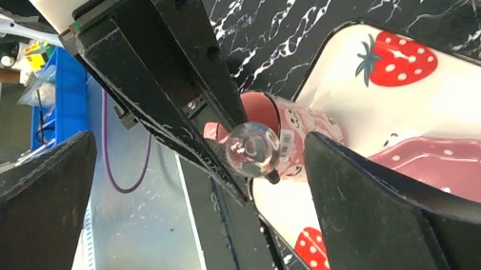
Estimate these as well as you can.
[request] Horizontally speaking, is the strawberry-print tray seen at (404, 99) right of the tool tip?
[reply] yes
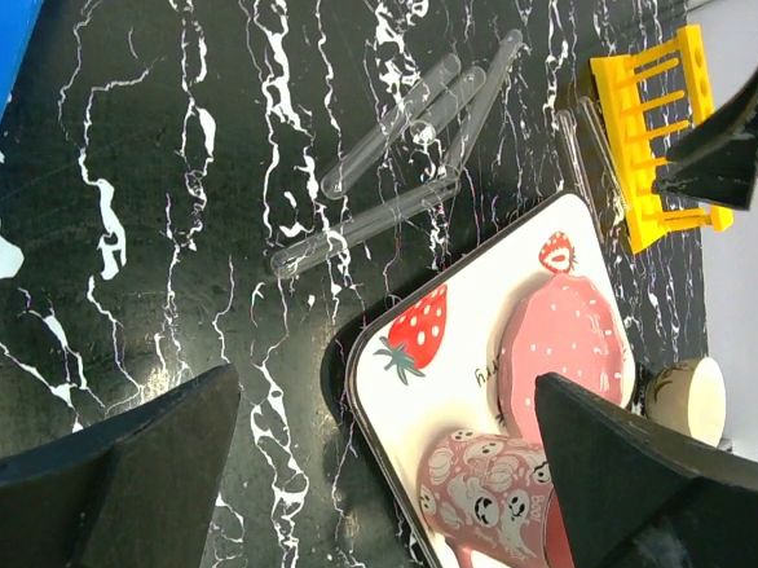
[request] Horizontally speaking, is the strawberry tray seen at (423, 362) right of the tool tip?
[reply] yes
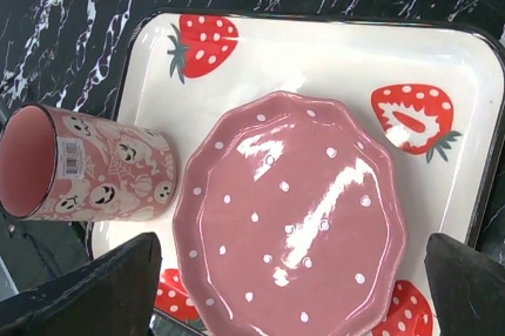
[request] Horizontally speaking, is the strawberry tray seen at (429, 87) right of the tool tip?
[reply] yes
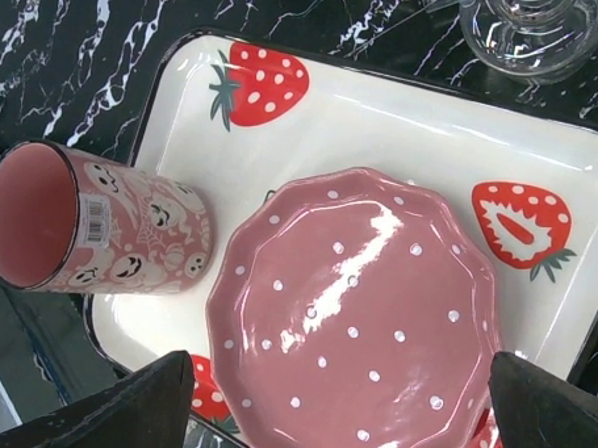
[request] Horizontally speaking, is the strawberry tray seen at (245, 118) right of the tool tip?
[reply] no
